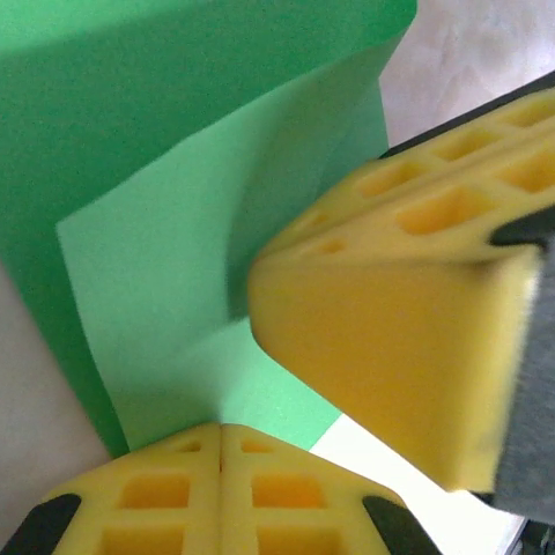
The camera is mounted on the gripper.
left or right of the jaws: the green paper at (45, 98)
I'm going with left.
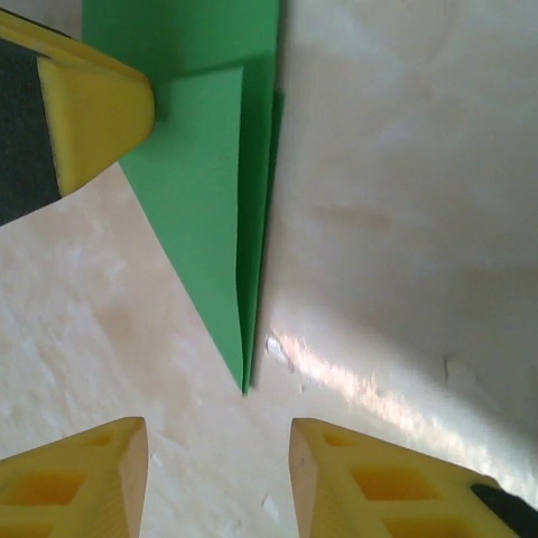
left or right of the jaws: the green paper sheet at (185, 39)
I'm going with left.
